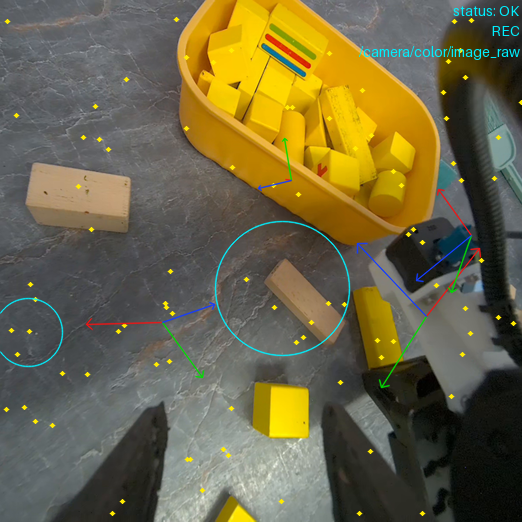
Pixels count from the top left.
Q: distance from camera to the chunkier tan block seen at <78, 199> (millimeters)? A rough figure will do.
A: 192mm
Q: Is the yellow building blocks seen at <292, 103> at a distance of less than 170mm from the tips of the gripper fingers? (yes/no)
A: no
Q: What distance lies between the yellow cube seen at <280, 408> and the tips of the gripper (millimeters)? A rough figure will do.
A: 117mm
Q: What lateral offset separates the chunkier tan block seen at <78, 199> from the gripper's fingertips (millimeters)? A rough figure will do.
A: 104mm to the left
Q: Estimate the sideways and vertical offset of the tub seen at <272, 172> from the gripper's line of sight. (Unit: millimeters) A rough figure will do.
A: 28mm to the right and 39mm up
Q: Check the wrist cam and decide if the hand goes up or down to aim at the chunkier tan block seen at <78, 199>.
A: up
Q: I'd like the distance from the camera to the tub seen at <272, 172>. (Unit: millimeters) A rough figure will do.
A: 233mm
